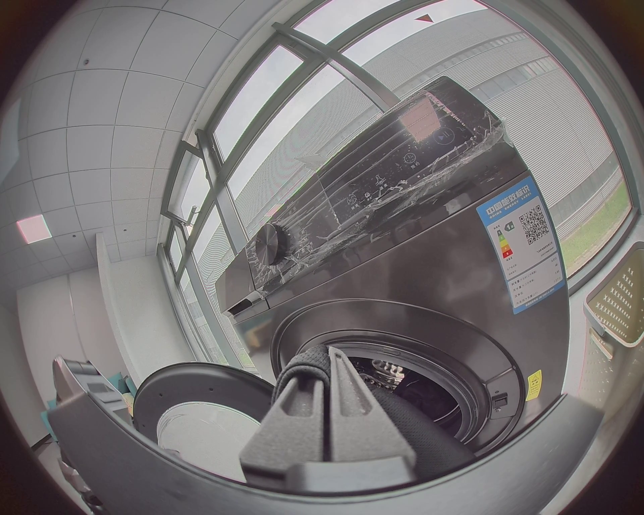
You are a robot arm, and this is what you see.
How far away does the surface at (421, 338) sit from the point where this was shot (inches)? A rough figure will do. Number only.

7

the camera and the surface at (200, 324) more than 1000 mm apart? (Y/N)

Y

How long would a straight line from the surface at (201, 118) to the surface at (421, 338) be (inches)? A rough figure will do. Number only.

96

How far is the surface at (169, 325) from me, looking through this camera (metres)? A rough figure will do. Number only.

2.44

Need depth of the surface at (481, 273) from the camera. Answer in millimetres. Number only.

121

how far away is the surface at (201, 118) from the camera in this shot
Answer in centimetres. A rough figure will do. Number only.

133

